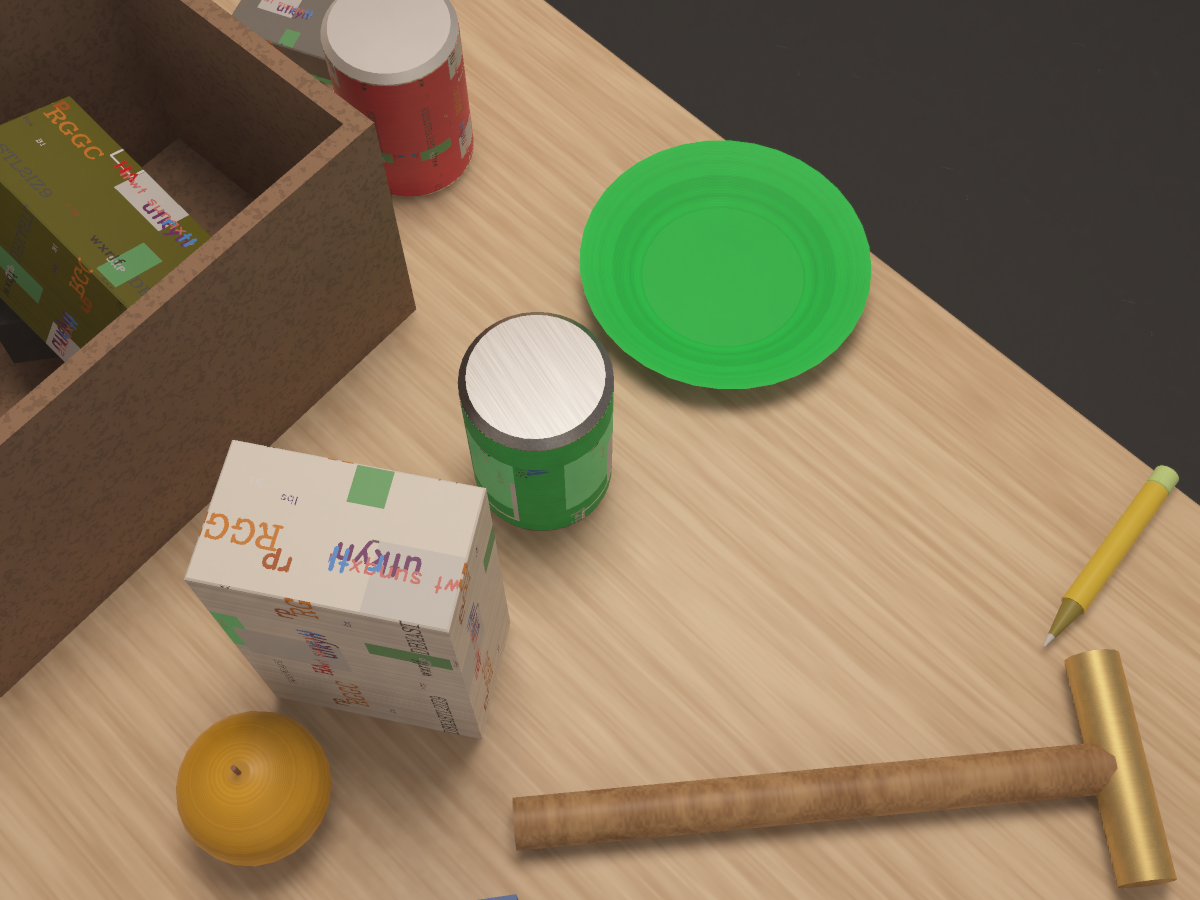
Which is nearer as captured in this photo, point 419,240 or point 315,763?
point 315,763

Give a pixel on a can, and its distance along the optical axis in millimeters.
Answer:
[539,418], 659 millimeters

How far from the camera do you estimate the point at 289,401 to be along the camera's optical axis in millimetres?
760

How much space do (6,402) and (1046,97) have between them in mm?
1532

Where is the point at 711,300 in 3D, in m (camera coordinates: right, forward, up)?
(0.064, 0.809, 0.085)

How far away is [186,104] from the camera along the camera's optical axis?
0.798 meters

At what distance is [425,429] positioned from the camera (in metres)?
0.779

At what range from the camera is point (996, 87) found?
1920 mm

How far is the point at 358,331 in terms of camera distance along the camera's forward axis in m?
0.772

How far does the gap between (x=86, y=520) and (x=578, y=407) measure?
241 mm

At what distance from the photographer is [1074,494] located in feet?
2.504

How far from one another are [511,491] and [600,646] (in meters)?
0.094

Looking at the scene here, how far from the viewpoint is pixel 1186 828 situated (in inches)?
27.16

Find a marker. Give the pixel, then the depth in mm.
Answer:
[1113, 549], 736 mm

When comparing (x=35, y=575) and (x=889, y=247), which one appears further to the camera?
(x=889, y=247)

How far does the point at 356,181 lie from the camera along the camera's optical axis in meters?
0.676

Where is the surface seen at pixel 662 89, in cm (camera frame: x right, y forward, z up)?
(8.4, 191.7, 48.7)

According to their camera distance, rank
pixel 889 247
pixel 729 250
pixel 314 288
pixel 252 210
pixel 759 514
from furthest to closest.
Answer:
pixel 889 247, pixel 729 250, pixel 759 514, pixel 314 288, pixel 252 210

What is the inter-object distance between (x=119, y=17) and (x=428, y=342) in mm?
237
